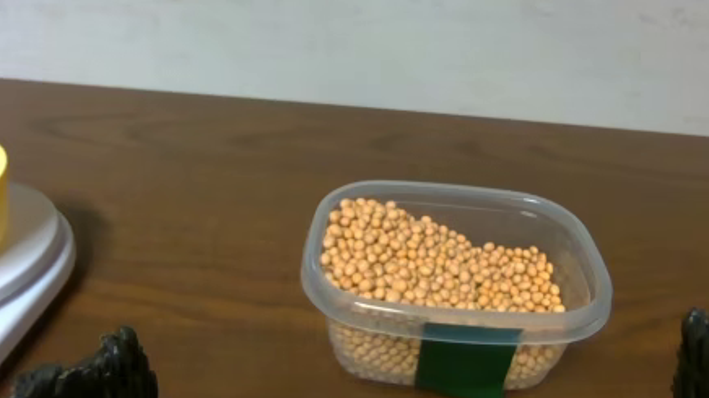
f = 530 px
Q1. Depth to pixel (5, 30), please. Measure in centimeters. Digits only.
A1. 59.5

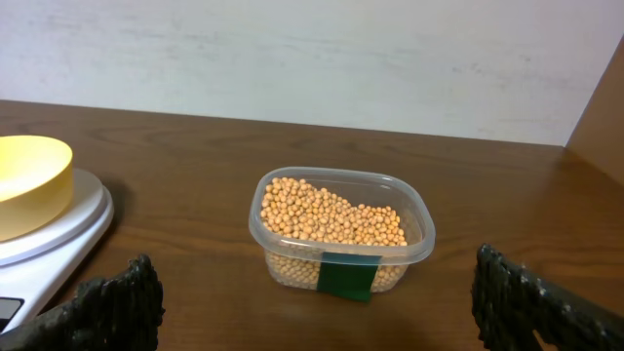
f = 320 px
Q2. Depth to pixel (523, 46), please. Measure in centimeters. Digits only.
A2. 55.5

